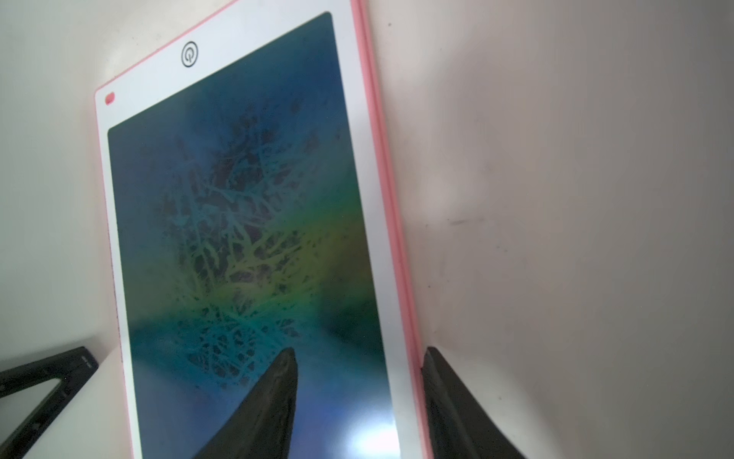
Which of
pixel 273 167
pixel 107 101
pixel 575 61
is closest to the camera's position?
pixel 575 61

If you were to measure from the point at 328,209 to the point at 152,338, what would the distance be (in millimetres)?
131

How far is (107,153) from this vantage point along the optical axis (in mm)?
152

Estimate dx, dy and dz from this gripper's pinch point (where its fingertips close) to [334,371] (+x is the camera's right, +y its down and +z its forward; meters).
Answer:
(-0.013, 0.014, 0.024)

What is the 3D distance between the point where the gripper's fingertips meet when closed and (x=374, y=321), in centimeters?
2.2

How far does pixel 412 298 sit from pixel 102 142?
0.647 feet

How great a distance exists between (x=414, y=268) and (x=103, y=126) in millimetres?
195

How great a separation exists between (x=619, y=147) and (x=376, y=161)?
0.08 m

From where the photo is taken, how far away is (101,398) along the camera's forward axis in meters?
0.17

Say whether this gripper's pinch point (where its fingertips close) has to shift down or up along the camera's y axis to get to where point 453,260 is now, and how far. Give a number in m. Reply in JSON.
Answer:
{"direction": "up", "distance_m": 0.036}

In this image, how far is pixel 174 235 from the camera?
0.14 m

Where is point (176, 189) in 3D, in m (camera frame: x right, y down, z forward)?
(-0.098, -0.016, 0.137)

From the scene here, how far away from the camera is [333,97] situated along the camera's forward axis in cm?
10.6

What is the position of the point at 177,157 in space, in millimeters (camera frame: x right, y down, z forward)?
(-97, -32, 136)

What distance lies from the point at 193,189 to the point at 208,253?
0.03 meters

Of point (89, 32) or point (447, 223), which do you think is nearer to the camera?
point (447, 223)

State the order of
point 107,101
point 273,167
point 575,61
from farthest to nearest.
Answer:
point 107,101
point 273,167
point 575,61

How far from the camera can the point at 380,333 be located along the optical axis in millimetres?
113

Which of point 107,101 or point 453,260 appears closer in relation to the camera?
point 453,260

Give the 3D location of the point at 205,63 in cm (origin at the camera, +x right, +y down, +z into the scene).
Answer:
(-7.8, -7.4, 12.8)

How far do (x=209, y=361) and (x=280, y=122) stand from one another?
122 millimetres

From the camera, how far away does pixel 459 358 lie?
0.11 meters

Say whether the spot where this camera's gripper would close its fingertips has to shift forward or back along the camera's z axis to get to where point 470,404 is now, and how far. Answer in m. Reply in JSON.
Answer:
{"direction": "back", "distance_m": 0.028}

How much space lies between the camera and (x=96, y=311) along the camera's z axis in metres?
0.16

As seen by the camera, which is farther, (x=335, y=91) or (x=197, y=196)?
(x=197, y=196)

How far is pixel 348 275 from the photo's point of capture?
0.12 meters

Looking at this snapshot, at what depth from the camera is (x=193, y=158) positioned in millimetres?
132
